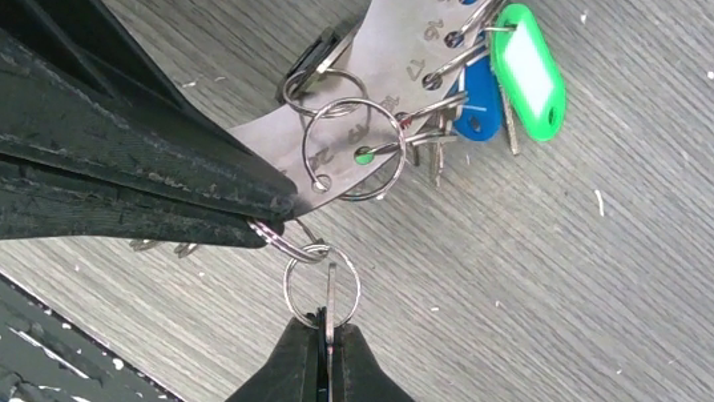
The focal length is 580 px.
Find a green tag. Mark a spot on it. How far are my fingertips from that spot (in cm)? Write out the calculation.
Where the fingertips would meet: at (327, 335), depth ≈ 14.9 cm
Green tag: at (527, 72), depth ≈ 16.1 cm
Forward = object depth - fingertip depth = 16.1 - 14.9 = 1.2 cm
Right of the fingertips ≈ 5.6 cm
Down from the fingertips ≈ -7.2 cm
Straight-line distance = sqrt(forward^2 + right^2 + down^2) = sqrt(1.2^2 + 5.6^2 + (-7.2)^2) = 9.2 cm
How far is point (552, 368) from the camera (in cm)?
22.7
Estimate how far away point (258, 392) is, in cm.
9.5
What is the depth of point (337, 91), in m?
0.139
